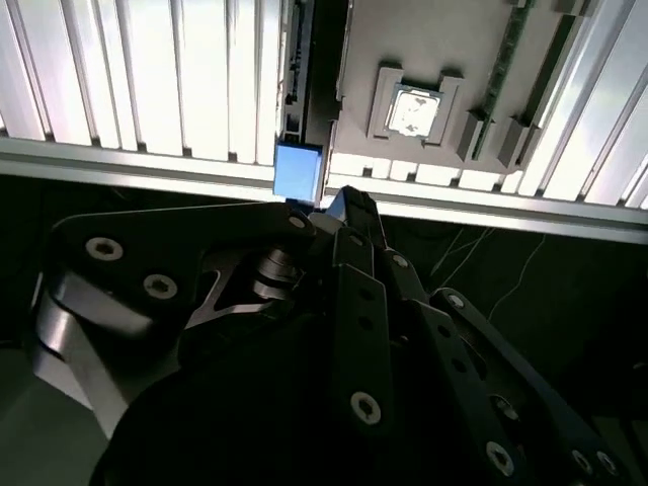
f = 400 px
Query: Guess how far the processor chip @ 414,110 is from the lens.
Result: 12.1 in from the camera.
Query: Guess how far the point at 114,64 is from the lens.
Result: 12.2 in from the camera.
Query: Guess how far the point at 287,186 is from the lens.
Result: 7.5 in from the camera.
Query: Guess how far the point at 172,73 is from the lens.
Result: 12.3 in from the camera.
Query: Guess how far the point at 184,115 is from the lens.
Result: 13.1 in from the camera.
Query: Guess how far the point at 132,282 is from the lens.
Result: 2.8 in from the camera.
